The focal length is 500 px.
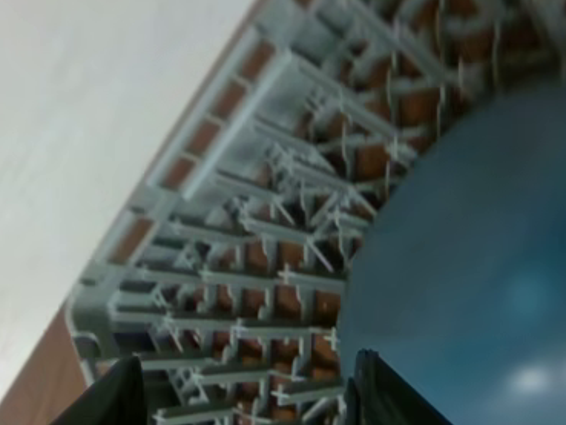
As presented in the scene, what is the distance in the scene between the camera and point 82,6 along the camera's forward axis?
16.40 inches

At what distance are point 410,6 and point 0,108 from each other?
359mm

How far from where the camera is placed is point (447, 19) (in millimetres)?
355

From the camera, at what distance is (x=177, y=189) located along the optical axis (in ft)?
1.393

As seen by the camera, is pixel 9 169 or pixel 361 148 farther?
pixel 9 169

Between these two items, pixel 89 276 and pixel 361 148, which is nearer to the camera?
pixel 361 148

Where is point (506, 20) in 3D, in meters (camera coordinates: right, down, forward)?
(0.144, -0.124, 0.336)

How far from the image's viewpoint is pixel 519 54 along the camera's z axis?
1.068 ft

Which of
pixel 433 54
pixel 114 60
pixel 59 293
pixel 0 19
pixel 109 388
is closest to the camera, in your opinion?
pixel 109 388

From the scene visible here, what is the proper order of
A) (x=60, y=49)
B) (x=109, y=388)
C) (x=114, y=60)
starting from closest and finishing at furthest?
(x=109, y=388) → (x=60, y=49) → (x=114, y=60)

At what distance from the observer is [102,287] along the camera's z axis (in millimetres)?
466

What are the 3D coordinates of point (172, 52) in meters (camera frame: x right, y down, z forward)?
(-0.112, -0.160, 0.493)

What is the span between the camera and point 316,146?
0.402 metres

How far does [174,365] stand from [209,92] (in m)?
0.242

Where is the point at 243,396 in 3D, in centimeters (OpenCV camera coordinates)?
(-3.5, 15.8, 42.6)

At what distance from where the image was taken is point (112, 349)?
461mm

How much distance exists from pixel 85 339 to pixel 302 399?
0.212 m

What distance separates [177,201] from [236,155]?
6.7 cm

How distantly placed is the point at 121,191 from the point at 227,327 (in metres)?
0.232

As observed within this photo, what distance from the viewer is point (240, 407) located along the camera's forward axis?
16.73 inches

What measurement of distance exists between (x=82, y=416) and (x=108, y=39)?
445 mm

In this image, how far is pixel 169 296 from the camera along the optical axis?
1.558 feet

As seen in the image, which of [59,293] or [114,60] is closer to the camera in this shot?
[114,60]
